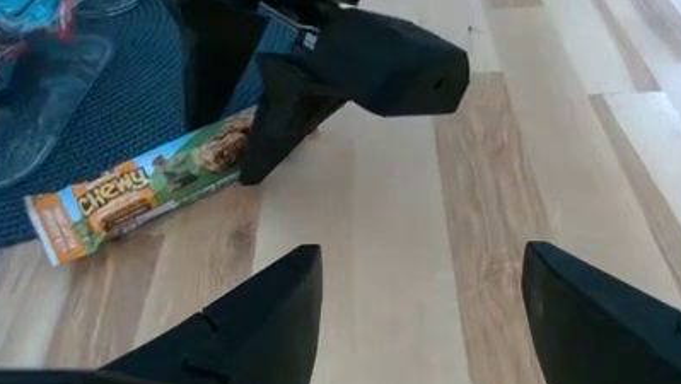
how much further is the surface at (x=282, y=202) than the surface at (x=372, y=74) from the cam
Give it in centimetres. Just the number. Answer: 8
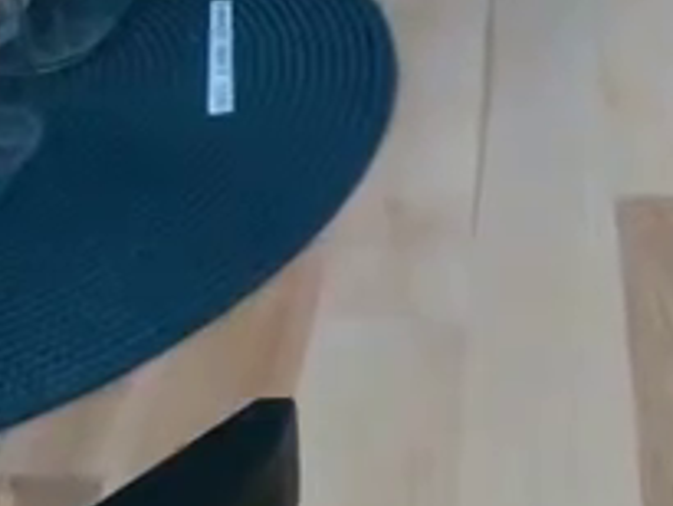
how much further is the surface at (x=549, y=376) than the surface at (x=293, y=428) from the cam
Give it in centimetres. Just the number. Answer: 18
